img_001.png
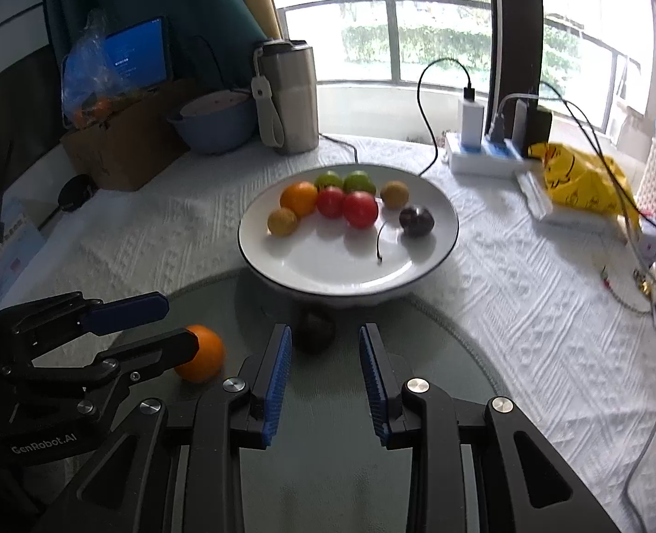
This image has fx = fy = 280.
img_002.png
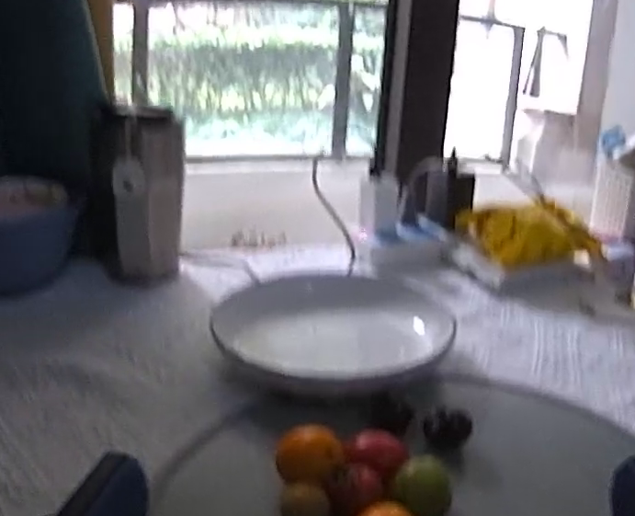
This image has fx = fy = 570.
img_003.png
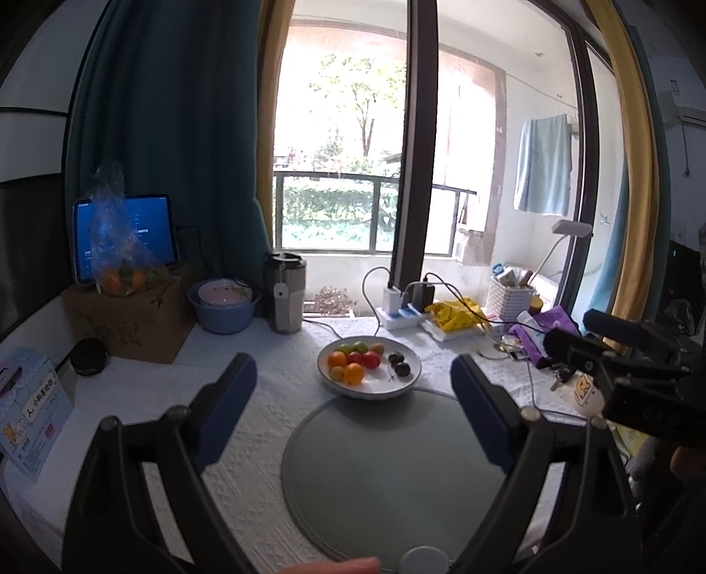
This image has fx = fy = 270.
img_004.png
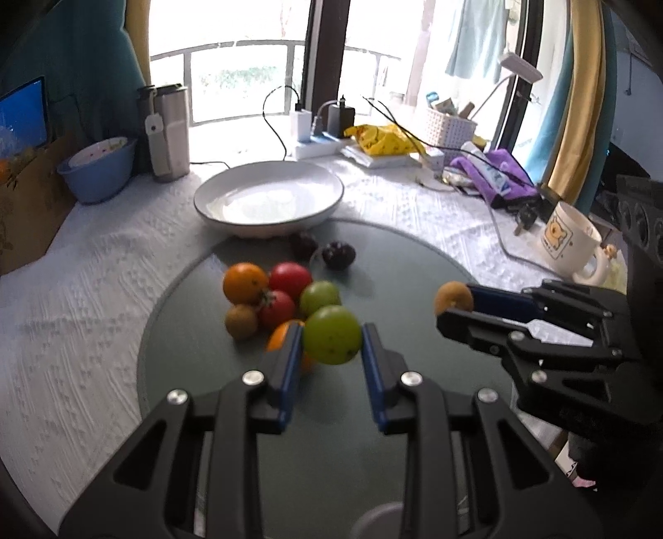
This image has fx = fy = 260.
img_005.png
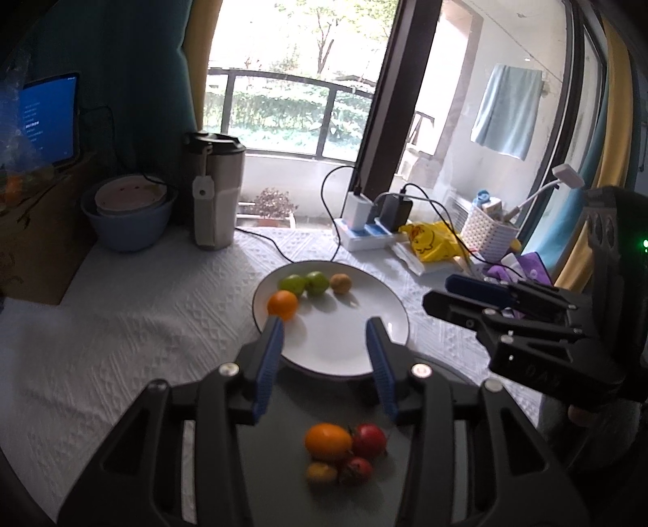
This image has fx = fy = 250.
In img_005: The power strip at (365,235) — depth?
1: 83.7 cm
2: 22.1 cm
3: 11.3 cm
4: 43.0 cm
4: 43.0 cm
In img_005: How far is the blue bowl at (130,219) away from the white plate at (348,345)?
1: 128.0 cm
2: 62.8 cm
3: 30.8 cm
3: 30.8 cm
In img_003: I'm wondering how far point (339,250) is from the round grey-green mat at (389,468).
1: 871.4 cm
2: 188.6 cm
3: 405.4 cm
2: 188.6 cm
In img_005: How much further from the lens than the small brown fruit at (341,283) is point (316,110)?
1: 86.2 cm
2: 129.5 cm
2: 129.5 cm
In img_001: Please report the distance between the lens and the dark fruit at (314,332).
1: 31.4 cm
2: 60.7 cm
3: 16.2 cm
3: 16.2 cm
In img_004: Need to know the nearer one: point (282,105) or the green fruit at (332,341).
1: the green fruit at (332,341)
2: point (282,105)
1: the green fruit at (332,341)
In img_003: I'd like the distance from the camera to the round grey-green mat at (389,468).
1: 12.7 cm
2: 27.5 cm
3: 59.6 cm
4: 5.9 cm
2: 27.5 cm
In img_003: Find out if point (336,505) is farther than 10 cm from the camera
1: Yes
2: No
1: Yes
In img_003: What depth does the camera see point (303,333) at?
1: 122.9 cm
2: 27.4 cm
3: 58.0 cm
3: 58.0 cm
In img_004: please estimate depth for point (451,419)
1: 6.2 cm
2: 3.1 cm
1: 6.2 cm
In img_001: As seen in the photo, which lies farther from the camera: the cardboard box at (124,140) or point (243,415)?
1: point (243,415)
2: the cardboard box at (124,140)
2: the cardboard box at (124,140)
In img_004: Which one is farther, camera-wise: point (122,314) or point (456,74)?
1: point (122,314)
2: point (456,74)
2: point (456,74)
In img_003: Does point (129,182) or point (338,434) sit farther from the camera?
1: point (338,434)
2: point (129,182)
2: point (129,182)
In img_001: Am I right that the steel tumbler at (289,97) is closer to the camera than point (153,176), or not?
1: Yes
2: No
1: Yes
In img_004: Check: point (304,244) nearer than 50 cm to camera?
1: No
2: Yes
2: Yes
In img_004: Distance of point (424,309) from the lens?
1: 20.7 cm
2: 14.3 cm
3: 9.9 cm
1: 20.7 cm
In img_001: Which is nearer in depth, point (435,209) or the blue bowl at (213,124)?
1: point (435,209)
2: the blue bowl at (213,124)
1: point (435,209)
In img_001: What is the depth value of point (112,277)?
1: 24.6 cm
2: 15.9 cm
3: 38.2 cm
1: 24.6 cm
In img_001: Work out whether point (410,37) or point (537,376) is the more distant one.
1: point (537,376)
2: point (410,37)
2: point (410,37)
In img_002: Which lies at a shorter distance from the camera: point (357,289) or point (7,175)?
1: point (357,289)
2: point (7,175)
1: point (357,289)
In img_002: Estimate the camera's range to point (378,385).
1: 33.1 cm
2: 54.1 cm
1: 33.1 cm
